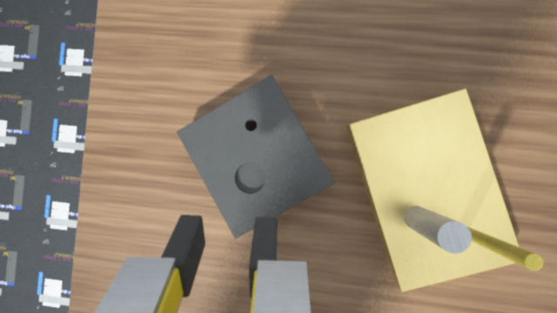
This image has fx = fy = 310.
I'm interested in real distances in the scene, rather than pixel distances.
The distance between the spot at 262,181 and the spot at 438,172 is 4 inches.
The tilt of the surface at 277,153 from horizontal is 0°.
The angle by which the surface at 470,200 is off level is 0°.
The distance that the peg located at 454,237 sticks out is 2 inches.
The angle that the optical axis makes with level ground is 84°.
